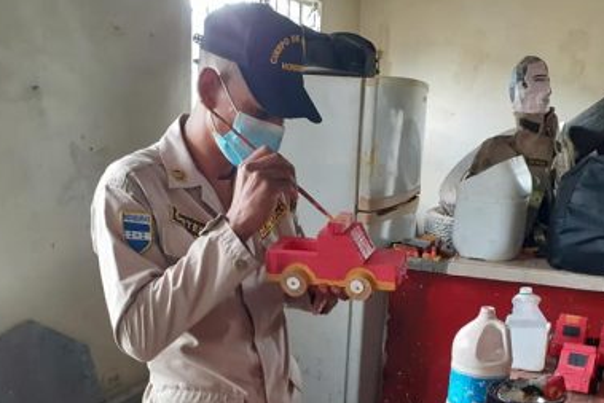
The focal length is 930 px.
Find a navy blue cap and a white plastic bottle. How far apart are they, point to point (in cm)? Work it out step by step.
Navy blue cap: at (262, 56), depth ≈ 165.5 cm
White plastic bottle: at (477, 365), depth ≈ 191.3 cm
Offset in the image plane ≈ 69.6 cm
Depth offset = 191.3 − 165.5 = 25.8 cm
Total distance = √(offset in the image plane² + depth offset²) = √(69.6² + 25.8²) = 74.2 cm
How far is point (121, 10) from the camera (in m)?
2.800
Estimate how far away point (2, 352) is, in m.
2.439
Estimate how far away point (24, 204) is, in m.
2.501
